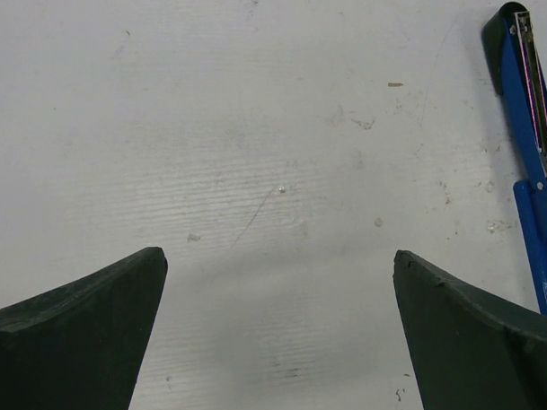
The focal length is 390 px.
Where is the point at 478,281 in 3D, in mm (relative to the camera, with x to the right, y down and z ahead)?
(162, 60, 298)

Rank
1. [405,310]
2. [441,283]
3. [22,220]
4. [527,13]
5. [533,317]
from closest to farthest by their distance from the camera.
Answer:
[533,317] → [441,283] → [405,310] → [22,220] → [527,13]

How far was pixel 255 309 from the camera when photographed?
0.913 feet

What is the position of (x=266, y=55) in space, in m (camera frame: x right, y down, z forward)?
(-0.005, -0.113, 0.295)

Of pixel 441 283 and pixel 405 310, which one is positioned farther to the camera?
pixel 405 310

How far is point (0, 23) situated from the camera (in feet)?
0.908

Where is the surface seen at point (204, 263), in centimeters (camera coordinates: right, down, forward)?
(-4.9, 4.1, 27.7)

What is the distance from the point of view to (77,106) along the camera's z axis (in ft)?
0.911

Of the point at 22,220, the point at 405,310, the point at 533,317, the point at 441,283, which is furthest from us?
the point at 22,220

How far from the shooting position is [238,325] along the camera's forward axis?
27.6cm

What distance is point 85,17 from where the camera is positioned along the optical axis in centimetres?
28.3

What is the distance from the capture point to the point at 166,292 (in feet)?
0.895

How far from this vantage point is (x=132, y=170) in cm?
27.8

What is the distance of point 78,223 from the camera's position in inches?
10.67

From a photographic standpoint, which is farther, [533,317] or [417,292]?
[417,292]

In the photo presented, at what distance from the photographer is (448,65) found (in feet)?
1.020

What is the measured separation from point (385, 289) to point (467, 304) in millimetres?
210

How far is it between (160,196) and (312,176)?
11.1 cm

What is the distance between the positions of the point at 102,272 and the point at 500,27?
0.327m

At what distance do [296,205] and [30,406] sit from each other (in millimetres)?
226

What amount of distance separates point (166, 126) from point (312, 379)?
211 mm

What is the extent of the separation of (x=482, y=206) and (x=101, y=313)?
295mm

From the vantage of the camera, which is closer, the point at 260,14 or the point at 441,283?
the point at 441,283
